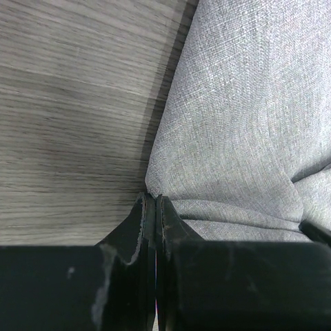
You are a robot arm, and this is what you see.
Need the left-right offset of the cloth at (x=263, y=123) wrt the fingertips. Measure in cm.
right 7.2 cm

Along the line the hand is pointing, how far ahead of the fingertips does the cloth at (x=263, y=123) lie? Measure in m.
0.053 m

